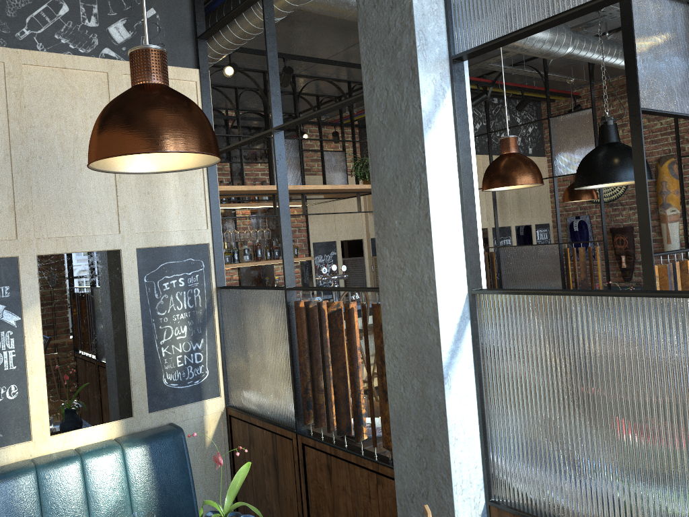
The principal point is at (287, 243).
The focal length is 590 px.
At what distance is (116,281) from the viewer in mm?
2699

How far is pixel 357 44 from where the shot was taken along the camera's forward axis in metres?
5.18

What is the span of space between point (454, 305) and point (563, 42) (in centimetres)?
365

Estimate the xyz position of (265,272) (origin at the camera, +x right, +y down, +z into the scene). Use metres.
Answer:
(-0.28, 0.37, 7.31)

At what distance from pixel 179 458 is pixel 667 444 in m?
1.92

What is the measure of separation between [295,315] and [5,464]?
4.26 feet

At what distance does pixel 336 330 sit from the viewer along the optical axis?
2223mm

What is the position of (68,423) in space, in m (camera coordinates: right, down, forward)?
(-0.94, 0.77, 2.55)

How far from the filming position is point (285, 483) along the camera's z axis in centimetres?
256

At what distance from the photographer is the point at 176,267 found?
9.41 ft

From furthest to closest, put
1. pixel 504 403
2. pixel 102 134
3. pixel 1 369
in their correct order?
pixel 1 369 → pixel 504 403 → pixel 102 134

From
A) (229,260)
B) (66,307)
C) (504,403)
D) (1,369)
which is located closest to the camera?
(504,403)

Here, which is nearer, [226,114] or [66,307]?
[66,307]

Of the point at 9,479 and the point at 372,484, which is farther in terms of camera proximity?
the point at 9,479

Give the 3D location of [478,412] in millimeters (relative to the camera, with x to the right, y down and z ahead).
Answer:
(540, 478, 1677)

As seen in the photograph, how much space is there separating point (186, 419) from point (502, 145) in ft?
8.11

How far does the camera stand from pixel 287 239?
2467mm

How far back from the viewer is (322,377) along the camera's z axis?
235 centimetres

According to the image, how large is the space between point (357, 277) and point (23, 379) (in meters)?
6.03

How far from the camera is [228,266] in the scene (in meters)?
6.83

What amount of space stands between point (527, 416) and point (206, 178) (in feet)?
6.31

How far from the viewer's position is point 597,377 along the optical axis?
4.60 ft

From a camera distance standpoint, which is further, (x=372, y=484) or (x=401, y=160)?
(x=372, y=484)
